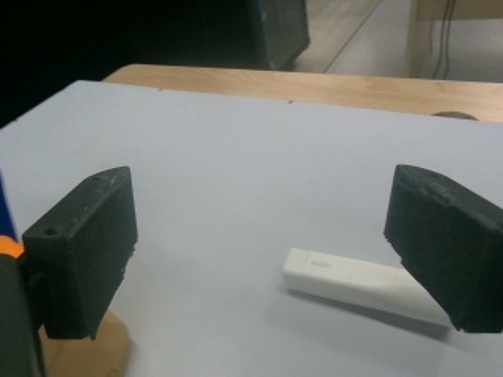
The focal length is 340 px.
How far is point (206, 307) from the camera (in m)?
0.214
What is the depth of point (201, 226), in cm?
26.5
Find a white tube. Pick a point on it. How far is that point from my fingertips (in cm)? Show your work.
Where the fingertips would meet: pixel (263, 208), depth ≈ 11.2 cm
White tube: pixel (349, 280), depth ≈ 18.3 cm
Ahead = object depth - fingertip depth = 18.3 - 11.2 = 7.1 cm
Right of the fingertips ≈ 5.2 cm
Down from the fingertips ≈ 4.3 cm
Straight-line distance = √(ahead² + right² + down²) = √(7.1² + 5.2² + 4.3²) = 9.8 cm
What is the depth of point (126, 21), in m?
1.152
